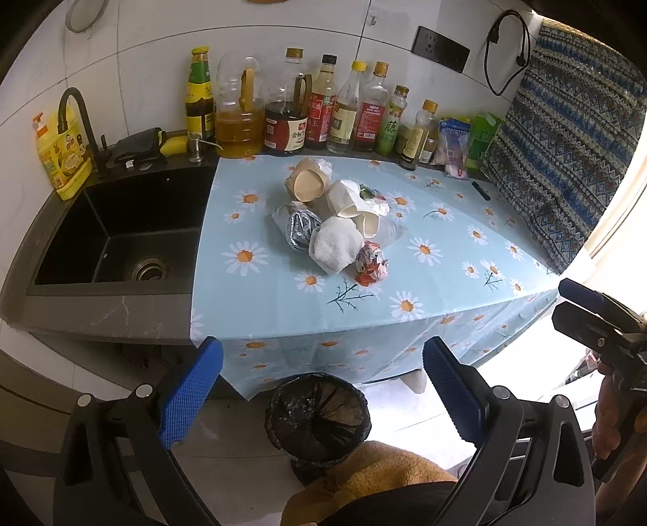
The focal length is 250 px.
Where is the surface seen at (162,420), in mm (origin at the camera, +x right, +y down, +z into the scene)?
(-51, 47, 56)

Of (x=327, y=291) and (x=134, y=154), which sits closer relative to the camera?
(x=327, y=291)

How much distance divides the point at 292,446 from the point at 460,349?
0.541 m

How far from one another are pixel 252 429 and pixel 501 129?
1.518 m

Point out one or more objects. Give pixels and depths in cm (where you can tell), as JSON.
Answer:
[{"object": "crumpled red-white wrapper", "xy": [370, 263], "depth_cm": 33.0}, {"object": "white wad", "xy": [335, 249], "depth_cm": 31.7}, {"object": "black sink", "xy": [121, 239], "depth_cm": 53.7}, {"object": "black pen", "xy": [481, 189], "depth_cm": 62.6}, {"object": "black liner", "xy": [318, 421], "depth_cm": 63.3}, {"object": "patterned cloth", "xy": [566, 153]}]

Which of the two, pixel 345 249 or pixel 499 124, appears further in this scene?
pixel 499 124

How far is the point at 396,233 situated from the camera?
1.320 feet

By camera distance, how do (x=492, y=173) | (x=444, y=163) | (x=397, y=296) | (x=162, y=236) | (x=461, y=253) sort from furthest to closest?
(x=492, y=173), (x=444, y=163), (x=162, y=236), (x=461, y=253), (x=397, y=296)

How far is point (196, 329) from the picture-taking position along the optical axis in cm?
27.5

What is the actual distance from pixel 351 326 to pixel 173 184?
1.660 feet

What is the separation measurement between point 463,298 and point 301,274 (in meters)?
0.270

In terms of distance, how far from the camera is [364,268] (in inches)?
13.39

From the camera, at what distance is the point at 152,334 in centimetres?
25.8

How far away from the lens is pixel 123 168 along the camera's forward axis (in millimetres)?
445

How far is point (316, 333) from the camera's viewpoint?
1.007 ft

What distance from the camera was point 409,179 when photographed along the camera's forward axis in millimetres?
570

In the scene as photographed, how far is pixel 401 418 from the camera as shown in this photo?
39.91 inches

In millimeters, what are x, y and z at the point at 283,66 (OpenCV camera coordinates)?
(-87, -426, 390)
